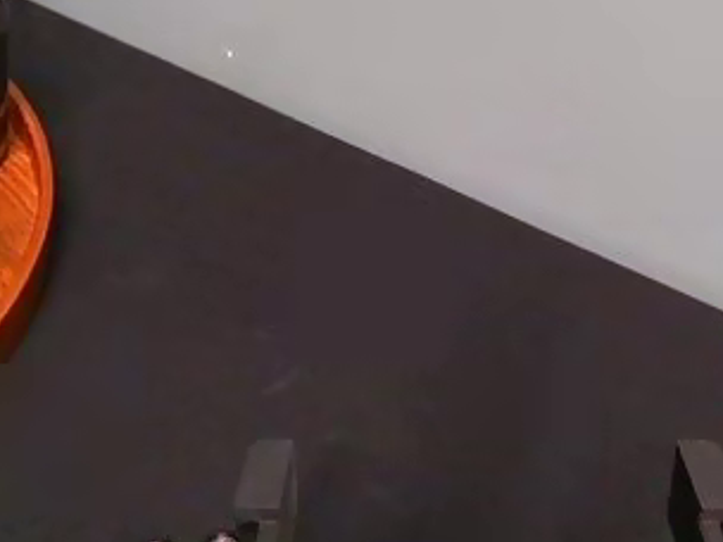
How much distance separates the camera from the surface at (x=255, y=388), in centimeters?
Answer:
31.0 centimeters
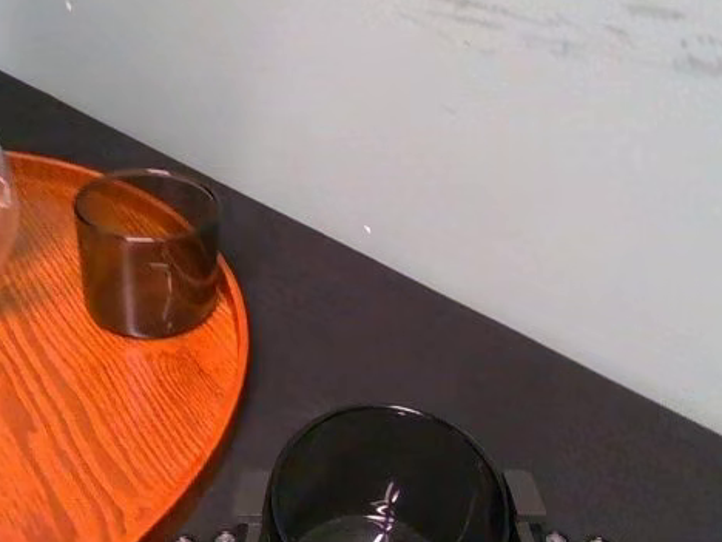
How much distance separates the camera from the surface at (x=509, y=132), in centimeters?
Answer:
33.3 centimeters
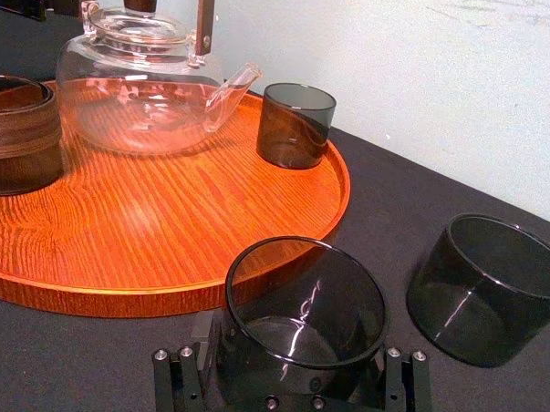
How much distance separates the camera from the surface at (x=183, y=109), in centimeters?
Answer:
27.7 centimeters
